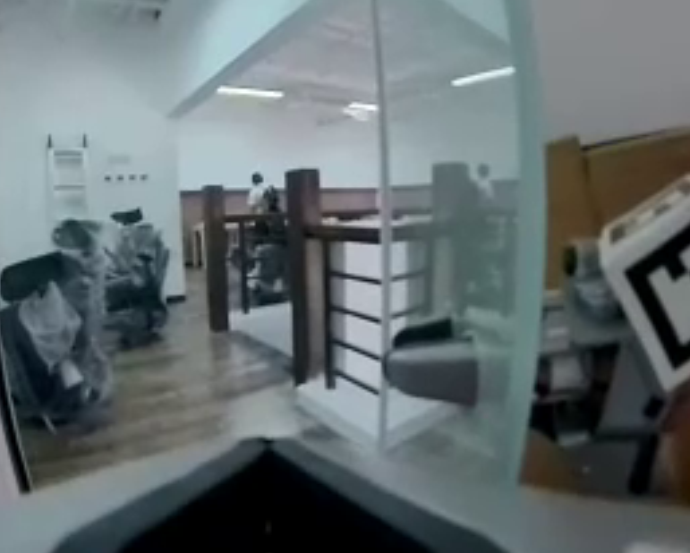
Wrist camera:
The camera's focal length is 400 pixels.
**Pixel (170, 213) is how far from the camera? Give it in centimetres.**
367.1 cm.

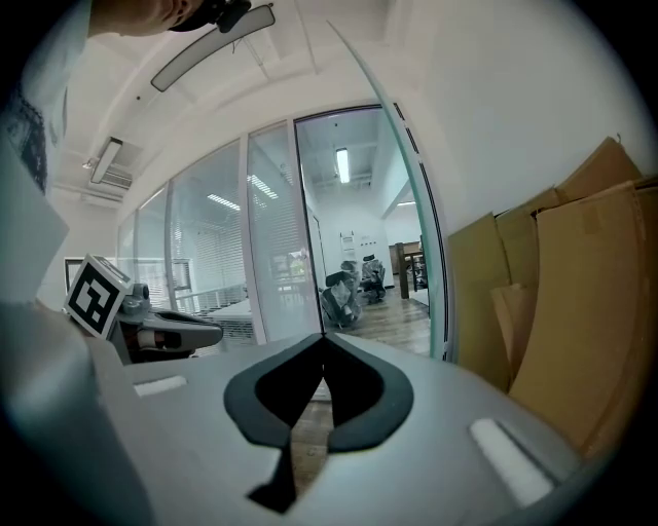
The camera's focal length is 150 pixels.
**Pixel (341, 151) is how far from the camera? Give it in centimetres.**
222.7 cm.

